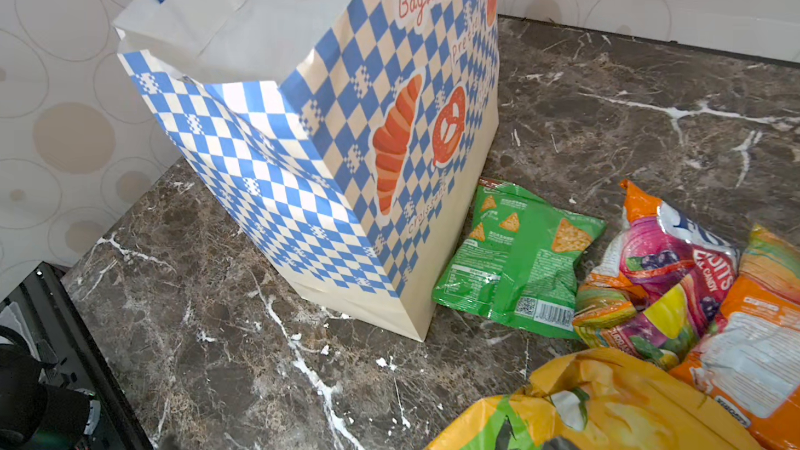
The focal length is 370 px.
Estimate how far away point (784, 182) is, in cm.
33.2
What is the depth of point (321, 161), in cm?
16.8
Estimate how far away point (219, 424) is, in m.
0.383
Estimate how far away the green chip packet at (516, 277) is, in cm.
33.6
